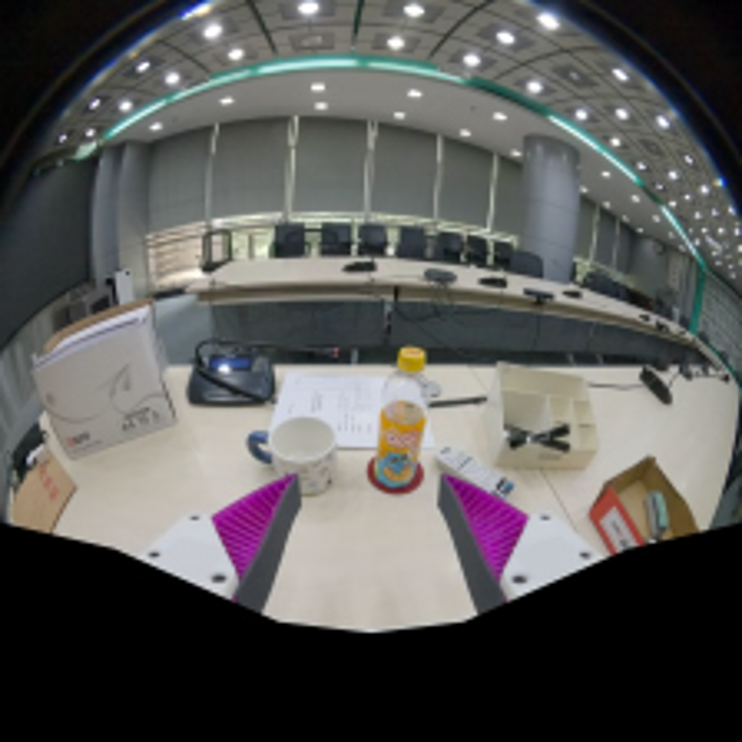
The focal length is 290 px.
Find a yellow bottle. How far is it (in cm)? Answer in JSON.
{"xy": [402, 409], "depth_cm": 33.2}
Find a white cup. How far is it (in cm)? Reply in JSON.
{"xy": [306, 445], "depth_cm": 43.5}
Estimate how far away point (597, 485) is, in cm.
38.2
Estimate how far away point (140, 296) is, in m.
3.638
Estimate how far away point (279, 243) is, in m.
3.978
